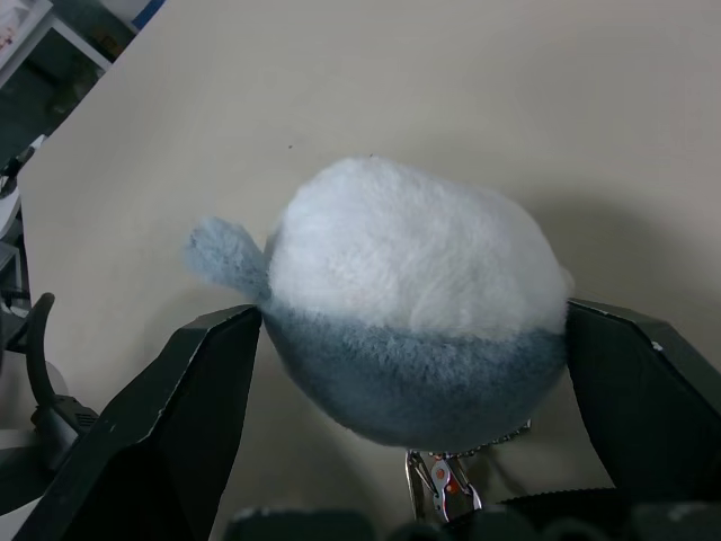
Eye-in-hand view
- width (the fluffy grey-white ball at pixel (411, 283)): 7 cm
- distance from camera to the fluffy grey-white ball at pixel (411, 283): 8 cm
